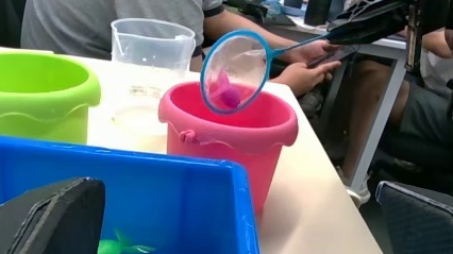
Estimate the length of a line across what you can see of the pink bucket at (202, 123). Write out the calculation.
Actual size: about 10.3 cm
Edge pixels: (160, 103), (277, 159)
Apparent size = sqrt((277 - 160)^2 + (159 - 103)^2) = 130 px
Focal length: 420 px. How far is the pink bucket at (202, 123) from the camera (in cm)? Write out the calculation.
Distance from the camera = focal length * actual size / apparent size = 420 * 10.3 / 130 = 33.3 cm
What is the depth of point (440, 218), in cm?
7.3
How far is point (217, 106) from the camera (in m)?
0.367
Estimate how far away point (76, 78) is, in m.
0.396
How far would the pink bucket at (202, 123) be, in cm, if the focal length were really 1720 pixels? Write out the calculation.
Distance from the camera = focal length * actual size / apparent size = 1720 * 10.3 / 130 = 136.3 cm
